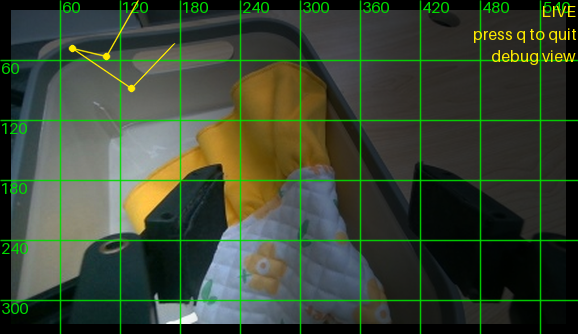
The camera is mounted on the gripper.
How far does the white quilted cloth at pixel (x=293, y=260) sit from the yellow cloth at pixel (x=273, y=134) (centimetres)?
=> 7.5 cm.
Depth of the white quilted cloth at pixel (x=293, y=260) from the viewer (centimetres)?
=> 16.1 cm.
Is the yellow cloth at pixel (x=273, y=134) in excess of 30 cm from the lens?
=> No.
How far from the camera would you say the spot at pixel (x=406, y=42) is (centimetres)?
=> 39.5 cm.
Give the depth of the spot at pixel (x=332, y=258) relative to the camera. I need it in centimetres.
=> 14.1 cm.
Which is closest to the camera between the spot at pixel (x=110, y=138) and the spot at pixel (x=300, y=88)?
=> The spot at pixel (x=300, y=88).
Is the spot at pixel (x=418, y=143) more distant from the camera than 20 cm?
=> Yes.
